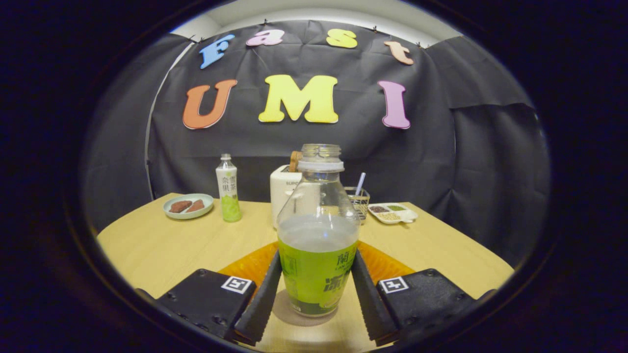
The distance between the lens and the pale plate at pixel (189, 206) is 43.4 cm.
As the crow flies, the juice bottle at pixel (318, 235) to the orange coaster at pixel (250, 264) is 5.9 cm.
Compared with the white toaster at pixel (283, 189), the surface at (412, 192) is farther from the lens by 34.9 cm.
